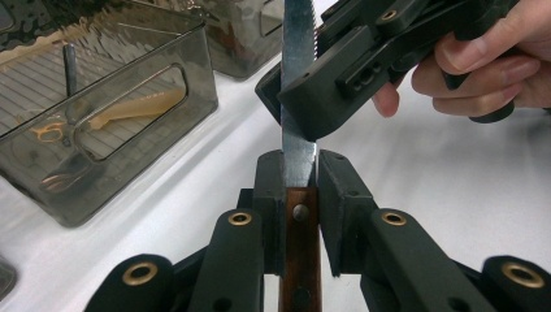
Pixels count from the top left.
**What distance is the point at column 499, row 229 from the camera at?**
Its depth is about 17.9 centimetres.

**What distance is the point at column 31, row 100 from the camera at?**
Its depth is about 26.3 centimetres.

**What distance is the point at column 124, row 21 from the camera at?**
Its depth is about 26.2 centimetres.

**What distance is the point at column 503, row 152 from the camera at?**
Its depth is about 22.3 centimetres.

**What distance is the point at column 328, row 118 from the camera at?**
Its depth is about 8.8 centimetres.

